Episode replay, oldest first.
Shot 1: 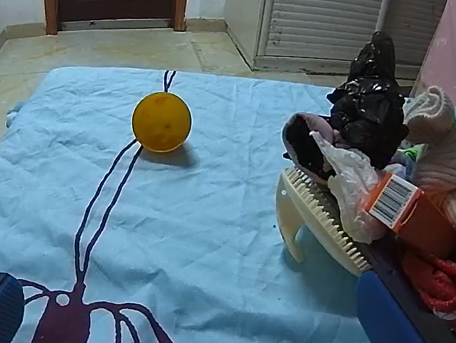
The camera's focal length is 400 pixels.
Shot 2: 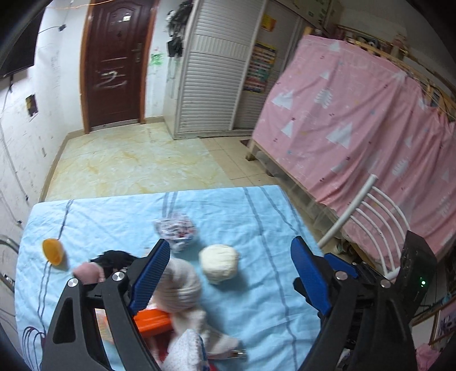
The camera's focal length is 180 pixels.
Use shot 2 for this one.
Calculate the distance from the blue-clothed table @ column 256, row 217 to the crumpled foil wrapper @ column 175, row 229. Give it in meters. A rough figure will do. 0.15 metres
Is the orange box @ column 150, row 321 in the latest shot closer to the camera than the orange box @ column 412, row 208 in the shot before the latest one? Yes
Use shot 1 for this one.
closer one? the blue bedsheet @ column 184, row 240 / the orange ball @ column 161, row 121 The blue bedsheet
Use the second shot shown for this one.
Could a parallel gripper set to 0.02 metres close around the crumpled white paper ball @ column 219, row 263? No
